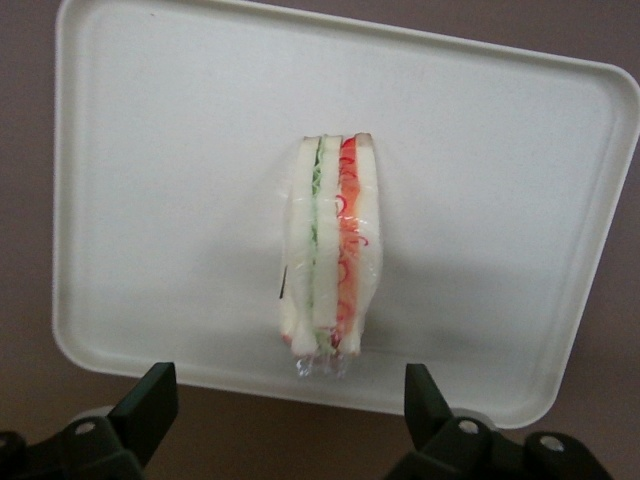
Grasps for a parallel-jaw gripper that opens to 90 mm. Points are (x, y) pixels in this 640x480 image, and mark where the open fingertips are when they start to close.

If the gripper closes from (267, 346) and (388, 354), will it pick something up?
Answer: No

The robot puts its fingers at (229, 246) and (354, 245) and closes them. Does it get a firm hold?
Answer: No

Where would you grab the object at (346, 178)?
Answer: [[268, 246], [394, 250]]

